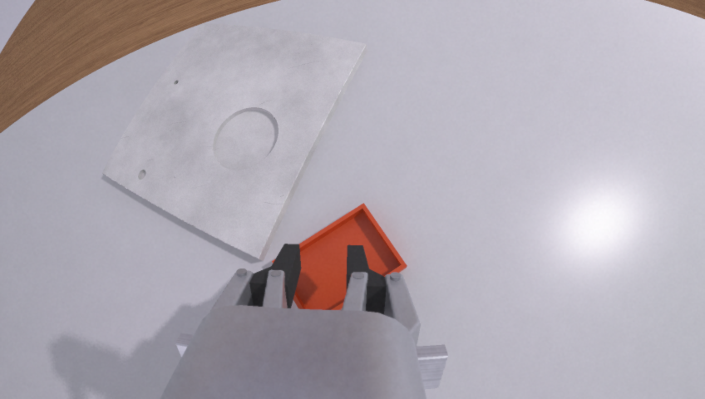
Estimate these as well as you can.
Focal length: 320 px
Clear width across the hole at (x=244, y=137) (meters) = 0.054
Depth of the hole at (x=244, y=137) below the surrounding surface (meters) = 0.004
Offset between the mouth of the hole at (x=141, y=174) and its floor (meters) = 0.004
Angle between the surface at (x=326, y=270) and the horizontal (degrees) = 0
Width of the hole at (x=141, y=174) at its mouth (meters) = 0.009
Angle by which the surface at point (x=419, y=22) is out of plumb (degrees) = 90
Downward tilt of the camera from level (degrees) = 70
